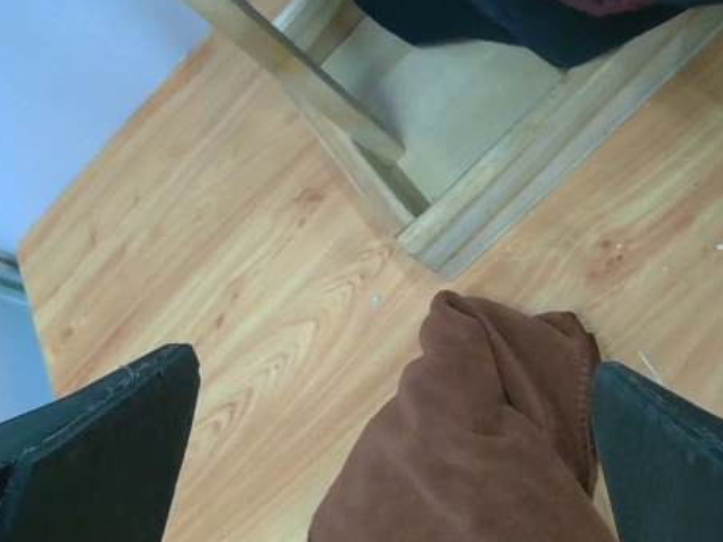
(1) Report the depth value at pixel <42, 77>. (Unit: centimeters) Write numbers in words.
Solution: Sixty-one centimetres
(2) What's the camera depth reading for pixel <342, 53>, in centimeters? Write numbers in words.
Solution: Fifty-three centimetres
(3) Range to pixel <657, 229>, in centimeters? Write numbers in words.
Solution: Thirty-six centimetres
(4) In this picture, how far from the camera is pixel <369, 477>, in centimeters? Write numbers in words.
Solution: Thirty-six centimetres
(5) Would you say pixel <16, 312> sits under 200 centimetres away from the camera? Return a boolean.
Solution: True
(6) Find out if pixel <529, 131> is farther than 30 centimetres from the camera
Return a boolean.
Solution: True
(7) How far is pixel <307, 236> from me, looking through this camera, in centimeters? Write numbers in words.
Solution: Fifty centimetres
